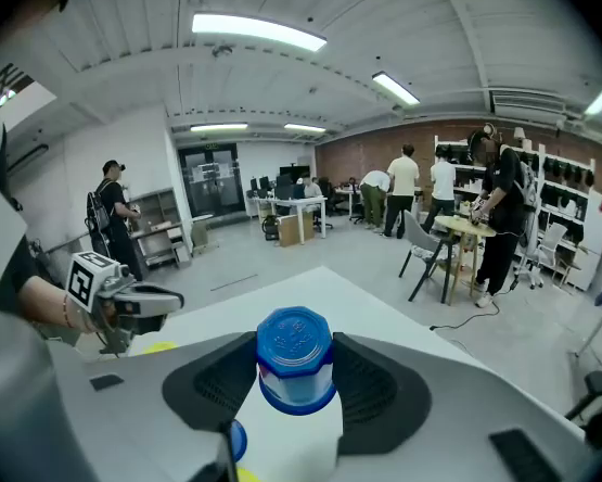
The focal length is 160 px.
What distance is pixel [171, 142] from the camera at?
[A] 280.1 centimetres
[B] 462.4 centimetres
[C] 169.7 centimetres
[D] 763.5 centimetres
A
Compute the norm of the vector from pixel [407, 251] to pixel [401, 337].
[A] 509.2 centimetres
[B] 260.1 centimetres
B
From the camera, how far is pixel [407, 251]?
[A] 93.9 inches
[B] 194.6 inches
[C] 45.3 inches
A
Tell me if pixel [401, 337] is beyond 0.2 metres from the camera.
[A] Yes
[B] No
A
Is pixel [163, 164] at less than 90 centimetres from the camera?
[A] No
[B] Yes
A
